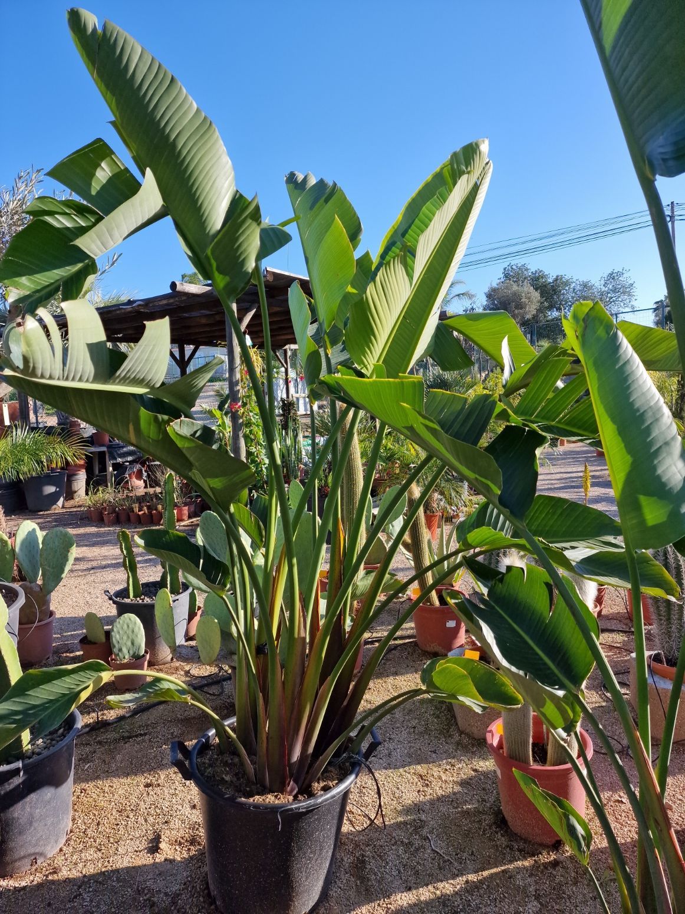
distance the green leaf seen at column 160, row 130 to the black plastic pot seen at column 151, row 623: 2.46 m
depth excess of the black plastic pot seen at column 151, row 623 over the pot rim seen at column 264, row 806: 1.59 m
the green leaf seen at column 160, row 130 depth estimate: 1.38 m
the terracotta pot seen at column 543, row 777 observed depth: 2.00 m
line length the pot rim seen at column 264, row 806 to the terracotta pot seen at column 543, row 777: 0.86 m
